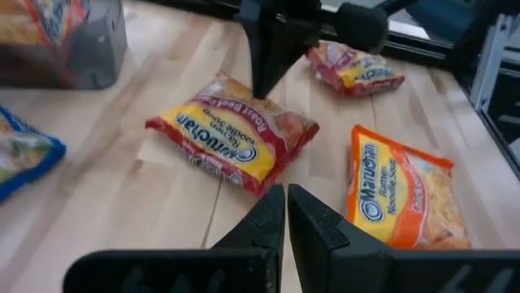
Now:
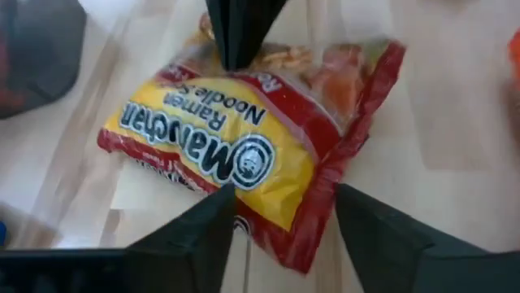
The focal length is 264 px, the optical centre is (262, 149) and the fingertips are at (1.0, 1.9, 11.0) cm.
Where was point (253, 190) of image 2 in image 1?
[245, 164]
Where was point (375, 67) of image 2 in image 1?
[308, 129]
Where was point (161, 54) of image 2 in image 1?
[179, 85]
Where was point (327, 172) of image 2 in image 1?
[279, 165]
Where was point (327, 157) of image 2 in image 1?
[280, 159]
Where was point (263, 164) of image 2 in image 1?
[251, 155]
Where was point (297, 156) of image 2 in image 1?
[268, 156]
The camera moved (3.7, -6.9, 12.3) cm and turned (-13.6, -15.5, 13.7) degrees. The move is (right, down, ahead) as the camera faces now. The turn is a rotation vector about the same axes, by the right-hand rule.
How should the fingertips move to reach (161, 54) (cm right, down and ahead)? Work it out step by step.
In image 1: (179, 85)
Lens distortion: small
With the camera's turn undone = (179, 85) rotated by (13.6, 15.5, -13.7) degrees = (229, 34)
Shift in x = 229 - 161 = 68 px
Pixels from centre = 229 - 262 = -33 px
Depth = (focal length × move right - pixels from centre × move ahead) / shift = (264 × 3.7 - (-33) × 12.3) / 68 = (976.8 - (-405.9)) / 68 = 1382.7 / 68 = 20.3 cm
Right of the camera = (x - centre x) × depth / focal length = (161 - 262) × 20.3 / 264 = -7.8 cm
Down from the camera = (y - centre y) × depth / focal length = (54 - 149) × 20.3 / 264 = -7.3 cm
From the fingertips = (right, down, depth) - fingertips = (-7.8, -7.3, 20.3) - (1.0, 1.9, 11.0) = (-8.8, -9.2, 9.3) cm
If I closed now, would that point be between the fingertips? no
